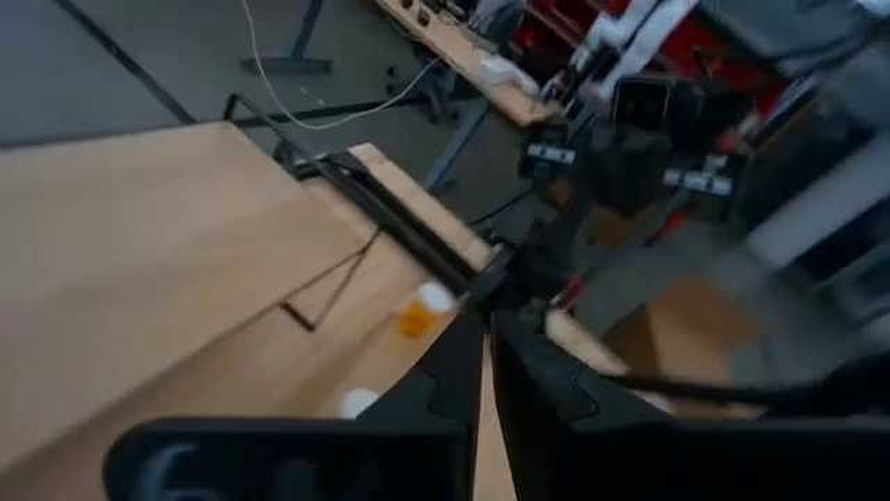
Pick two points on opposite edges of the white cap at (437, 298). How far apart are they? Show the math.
Actual size ≈ 4.7 cm
Edge pixels: (423, 284), (448, 310)
Size in the image = sqrt((448 - 423)^2 + (310 - 284)^2) = 36 px
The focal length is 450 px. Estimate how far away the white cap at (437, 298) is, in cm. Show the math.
Depth = focal length * actual size / size in the image = 450 * 4.7 / 36 = 58.8 cm
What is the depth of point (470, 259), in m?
0.802
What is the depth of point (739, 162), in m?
0.350
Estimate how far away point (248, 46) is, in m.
2.648
